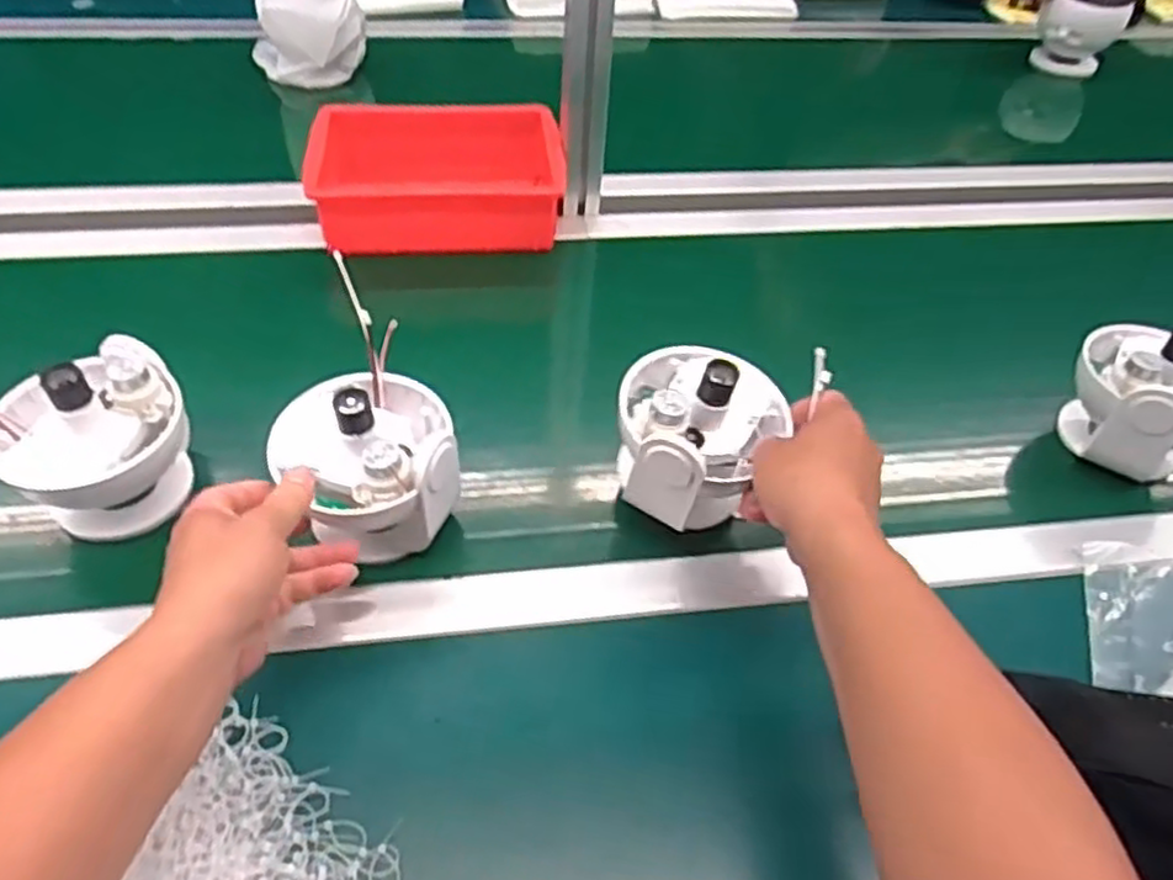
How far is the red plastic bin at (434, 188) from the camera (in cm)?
84.4
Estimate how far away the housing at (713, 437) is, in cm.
56.7
